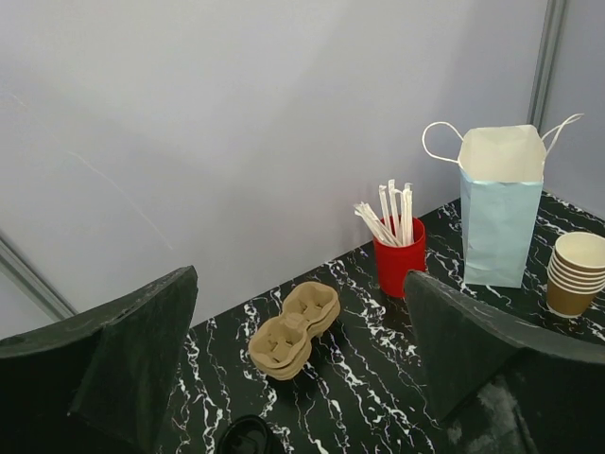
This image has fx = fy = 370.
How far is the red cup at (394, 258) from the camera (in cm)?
77.9
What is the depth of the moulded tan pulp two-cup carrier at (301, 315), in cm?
76.1
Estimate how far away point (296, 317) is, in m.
0.74
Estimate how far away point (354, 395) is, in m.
0.68
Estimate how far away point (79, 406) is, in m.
0.07
